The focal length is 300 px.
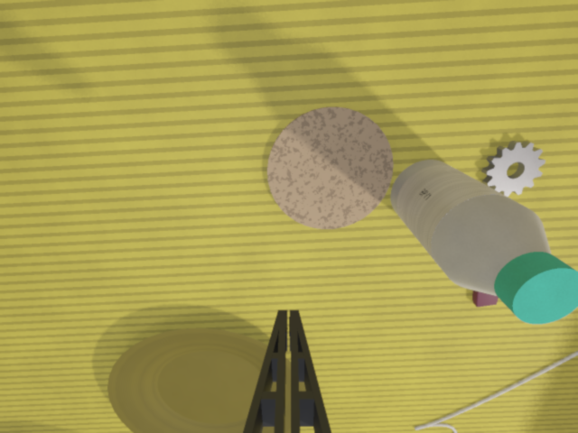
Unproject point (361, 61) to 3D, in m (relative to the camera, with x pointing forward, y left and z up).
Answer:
(0.207, -0.050, 0.106)

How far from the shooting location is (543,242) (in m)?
0.143

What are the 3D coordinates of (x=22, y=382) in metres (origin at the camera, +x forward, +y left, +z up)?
(0.337, 0.297, -0.184)

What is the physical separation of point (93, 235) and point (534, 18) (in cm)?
36.4

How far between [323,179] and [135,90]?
5.89 inches

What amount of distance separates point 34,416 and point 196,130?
407 mm

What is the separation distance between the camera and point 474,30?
0.200m

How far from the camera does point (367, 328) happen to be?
30.8cm

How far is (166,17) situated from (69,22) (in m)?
0.063

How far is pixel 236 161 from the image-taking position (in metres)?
0.235

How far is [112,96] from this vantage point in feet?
0.706

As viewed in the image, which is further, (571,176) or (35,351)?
(35,351)

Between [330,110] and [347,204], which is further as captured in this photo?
[347,204]

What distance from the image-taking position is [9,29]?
0.198 m

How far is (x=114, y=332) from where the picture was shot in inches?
12.12

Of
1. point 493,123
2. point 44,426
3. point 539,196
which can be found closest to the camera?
point 493,123

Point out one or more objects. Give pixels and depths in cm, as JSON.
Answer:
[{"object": "plate", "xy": [191, 382], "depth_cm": 33.4}, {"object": "coaster", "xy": [330, 168], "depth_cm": 23.4}, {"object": "bottle", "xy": [485, 241], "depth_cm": 14.8}, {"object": "gear", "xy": [523, 171], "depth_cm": 23.3}]

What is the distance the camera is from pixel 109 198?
0.247 metres
